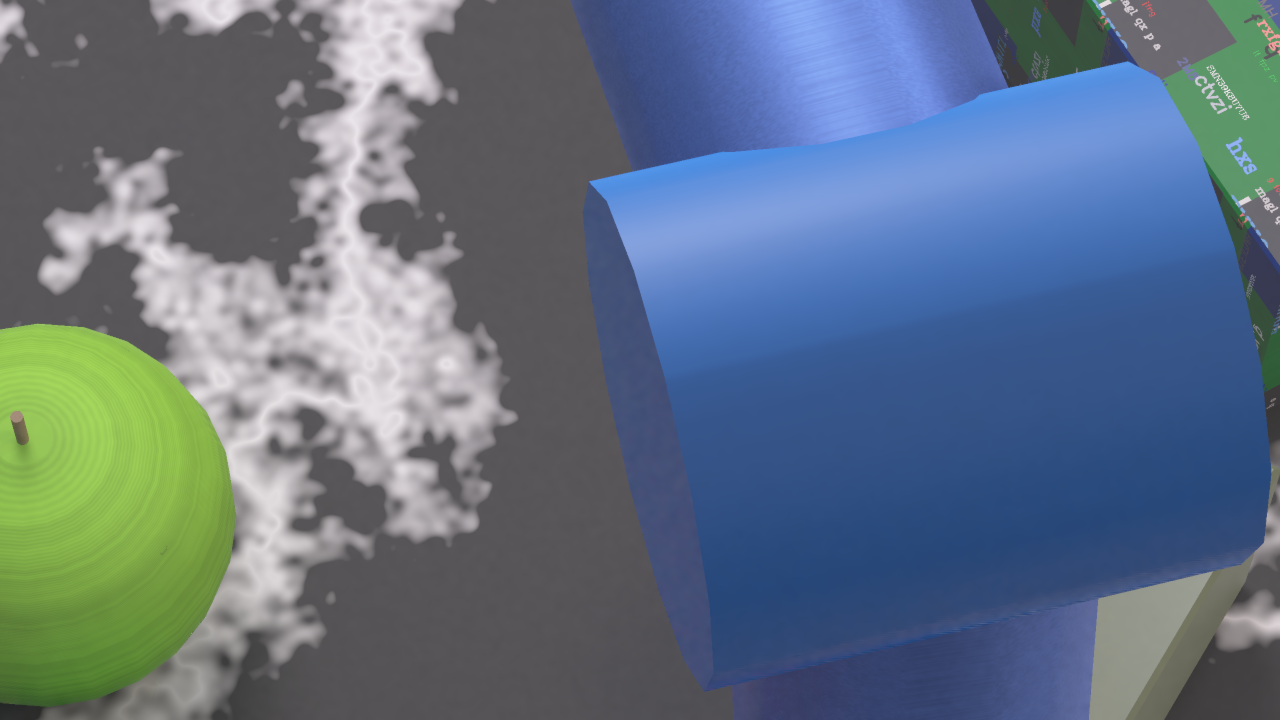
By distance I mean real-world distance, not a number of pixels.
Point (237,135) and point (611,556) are 13.1 cm apart.
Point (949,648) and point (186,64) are 50.3 cm apart.
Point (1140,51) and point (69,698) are 25.5 cm apart.
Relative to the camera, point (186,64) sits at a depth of 98.8 cm.
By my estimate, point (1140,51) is 91.5 cm from the camera.
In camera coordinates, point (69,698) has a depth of 89.0 cm.
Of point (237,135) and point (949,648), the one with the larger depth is point (237,135).
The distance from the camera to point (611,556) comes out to 93.6 cm.
